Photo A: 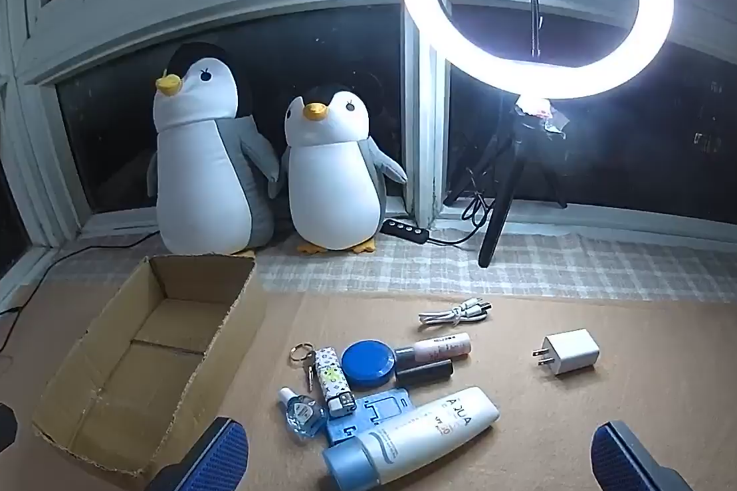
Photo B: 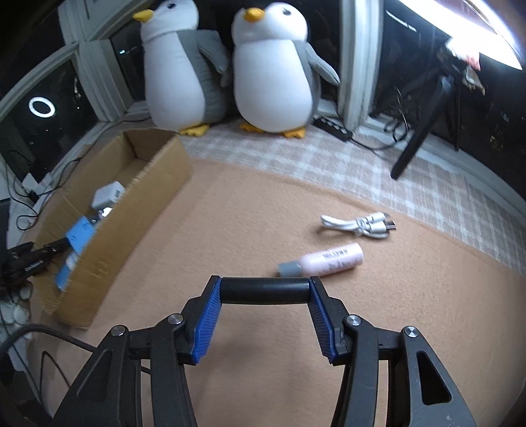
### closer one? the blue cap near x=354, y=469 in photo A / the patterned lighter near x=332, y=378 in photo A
The blue cap

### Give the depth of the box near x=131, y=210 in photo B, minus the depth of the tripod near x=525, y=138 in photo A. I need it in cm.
-27.5 cm

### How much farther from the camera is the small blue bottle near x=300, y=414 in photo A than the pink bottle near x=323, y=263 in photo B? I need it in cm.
16.6 cm

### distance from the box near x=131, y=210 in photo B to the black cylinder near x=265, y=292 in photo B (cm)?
16.2 cm

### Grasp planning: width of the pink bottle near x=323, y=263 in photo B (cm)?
2.1 cm

